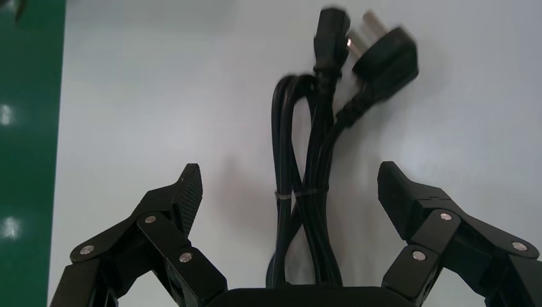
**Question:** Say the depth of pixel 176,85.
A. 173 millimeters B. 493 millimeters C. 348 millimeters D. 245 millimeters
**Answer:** D.

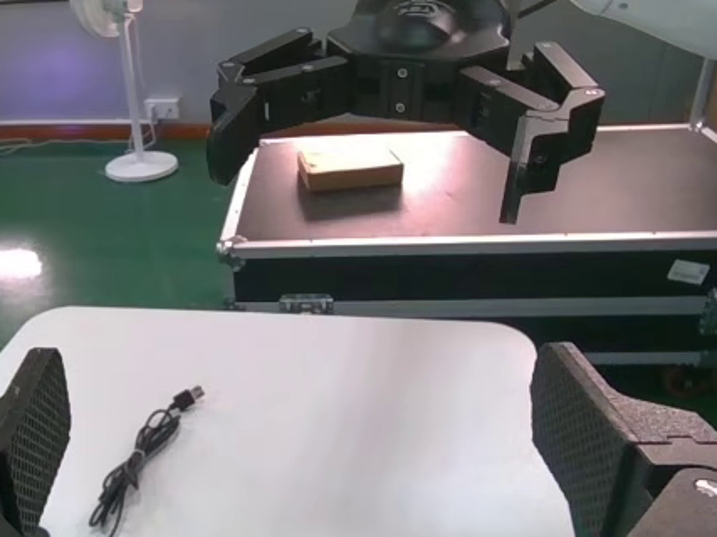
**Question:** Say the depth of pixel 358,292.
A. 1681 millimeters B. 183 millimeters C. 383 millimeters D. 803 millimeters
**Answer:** A.

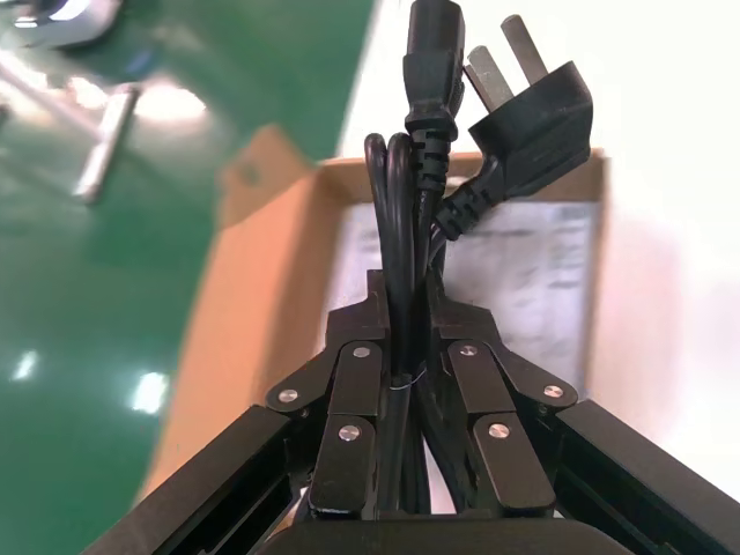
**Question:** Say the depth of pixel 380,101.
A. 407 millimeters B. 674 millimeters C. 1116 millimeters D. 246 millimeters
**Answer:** A.

